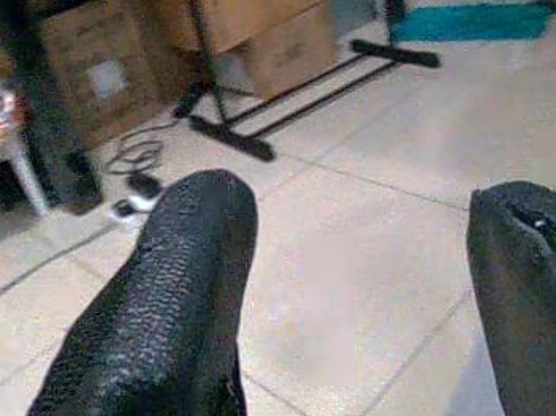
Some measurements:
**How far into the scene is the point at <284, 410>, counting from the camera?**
~981 mm

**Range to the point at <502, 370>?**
~82 mm

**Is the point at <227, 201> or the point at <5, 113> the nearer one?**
the point at <227, 201>

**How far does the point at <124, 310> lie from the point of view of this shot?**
~66 mm

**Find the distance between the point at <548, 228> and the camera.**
~76 mm

